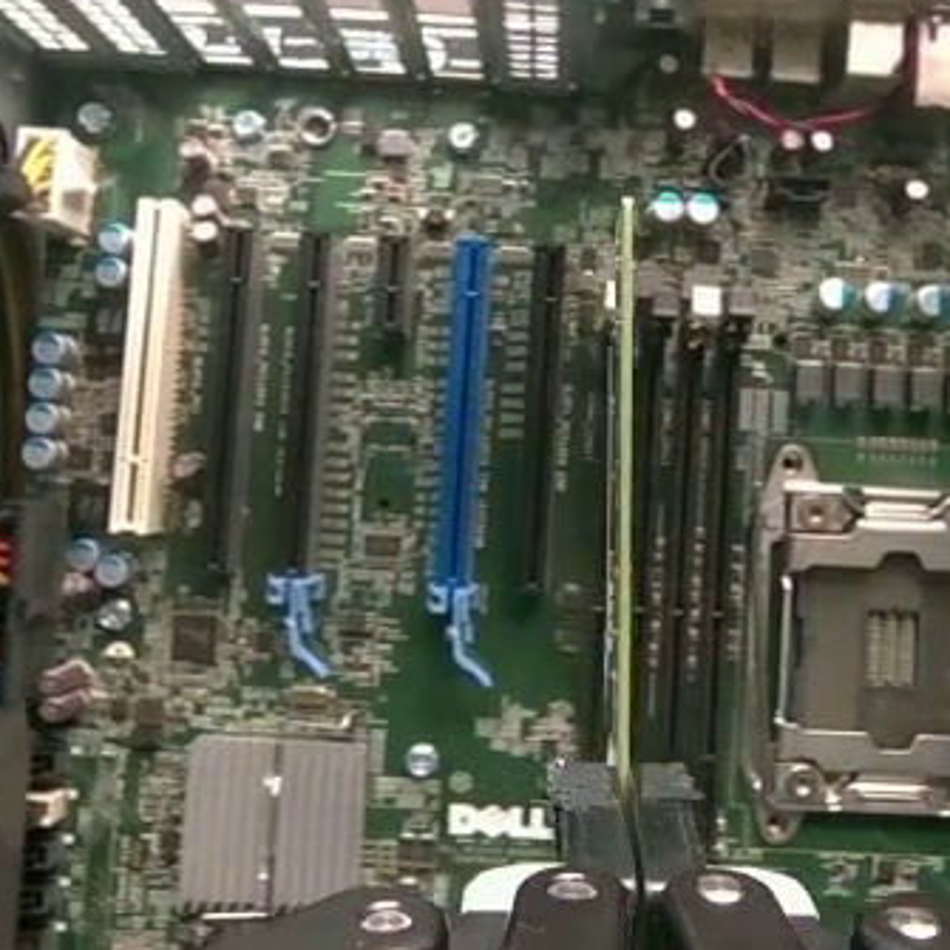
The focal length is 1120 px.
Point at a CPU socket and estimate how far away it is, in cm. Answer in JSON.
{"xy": [889, 659], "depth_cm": 29.4}
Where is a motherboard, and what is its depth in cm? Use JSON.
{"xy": [497, 440], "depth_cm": 30.0}
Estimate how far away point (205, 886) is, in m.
0.278
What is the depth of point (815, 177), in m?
0.299
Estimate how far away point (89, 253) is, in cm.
30.0
